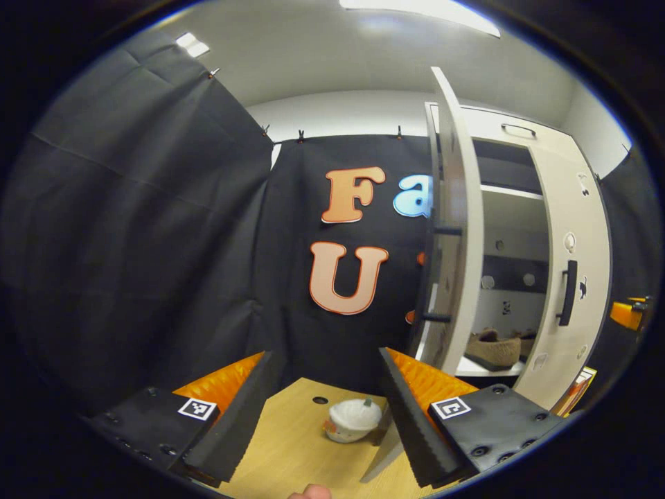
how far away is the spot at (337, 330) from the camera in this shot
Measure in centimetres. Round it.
101 centimetres
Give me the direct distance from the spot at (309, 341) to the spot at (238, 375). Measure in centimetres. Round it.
106 centimetres
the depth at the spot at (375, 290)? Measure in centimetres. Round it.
98 centimetres
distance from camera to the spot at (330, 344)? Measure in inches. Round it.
40 inches
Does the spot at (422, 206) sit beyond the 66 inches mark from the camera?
No
